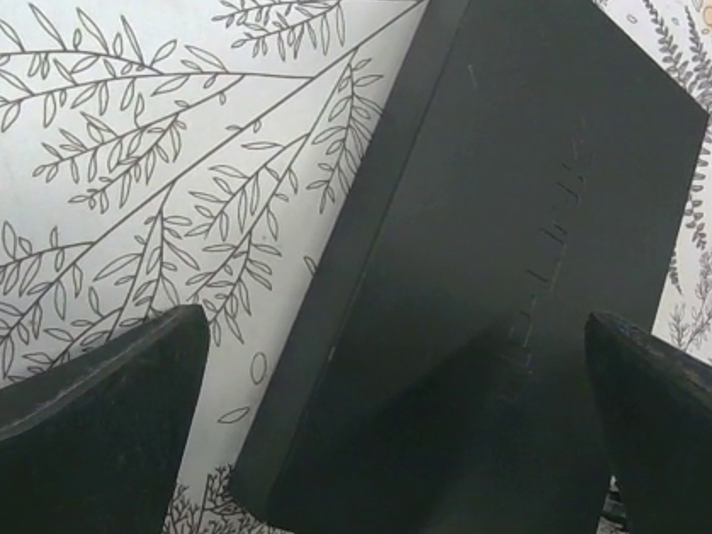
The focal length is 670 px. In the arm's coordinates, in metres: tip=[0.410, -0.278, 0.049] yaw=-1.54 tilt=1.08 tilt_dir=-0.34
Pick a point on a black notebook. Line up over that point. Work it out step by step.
Black notebook: at (425, 434)
Where the gripper would land: (391, 324)
Offset right in the picture ≈ 0.009 m
Offset up in the picture ≈ -0.025 m
Picture right, in the arm's axes = (cos(yaw), sin(yaw)) = (cos(-1.54), sin(-1.54)) = (0.031, -1.000)
Picture up, in the arm's axes = (-sin(yaw), cos(yaw)) = (1.000, 0.031)
Move = offset right × picture right + offset up × picture up = 0.009 × (0.031, -1.000) + (-0.025) × (1.000, 0.031) = (-0.025, -0.010) m
Goal = tip + move = (0.410, -0.278) + (-0.025, -0.010) = (0.385, -0.288) m
Length of the move = √((-0.025)² + (-0.010)²) = 0.027 m
Lined up before moving (within 0.02 m)? 0.027 ≥ 0.02, so no
